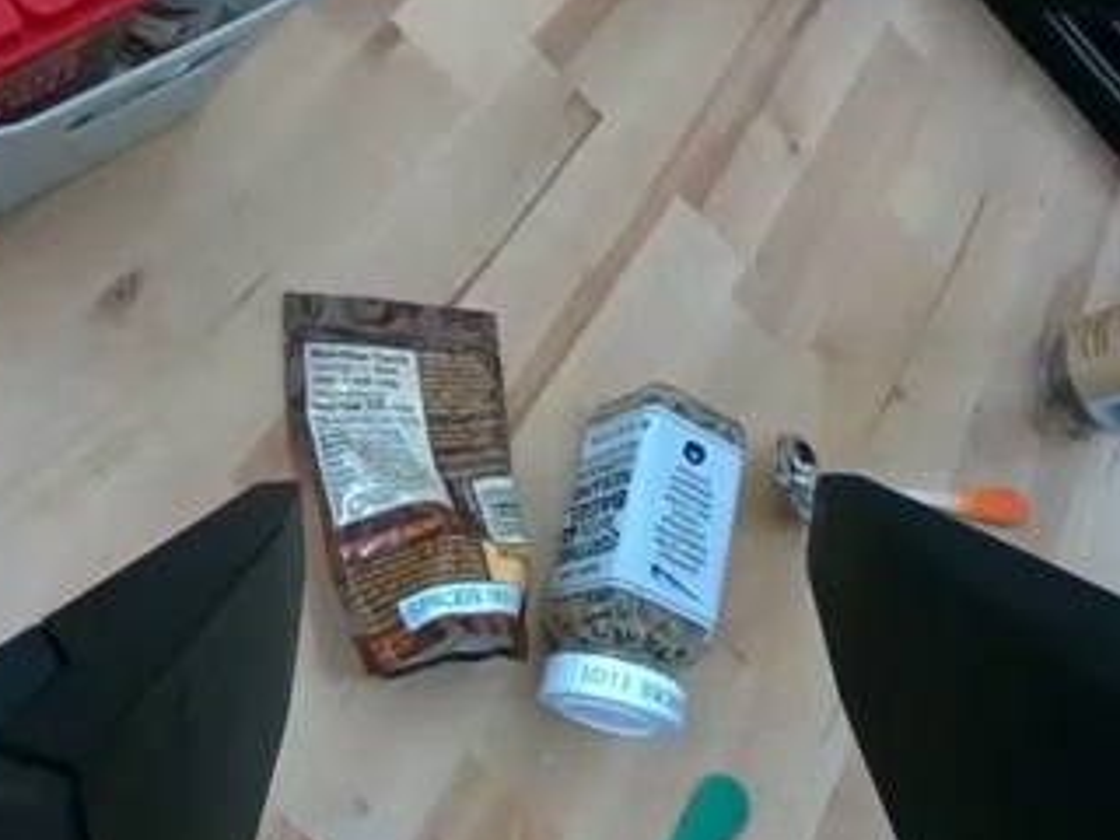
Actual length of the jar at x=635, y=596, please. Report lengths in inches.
4.3 in
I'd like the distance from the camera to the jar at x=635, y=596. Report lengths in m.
0.346 m
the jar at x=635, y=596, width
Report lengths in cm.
5.2 cm
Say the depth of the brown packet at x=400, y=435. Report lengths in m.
0.363 m
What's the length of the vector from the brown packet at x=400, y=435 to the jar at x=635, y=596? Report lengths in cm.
8.8 cm
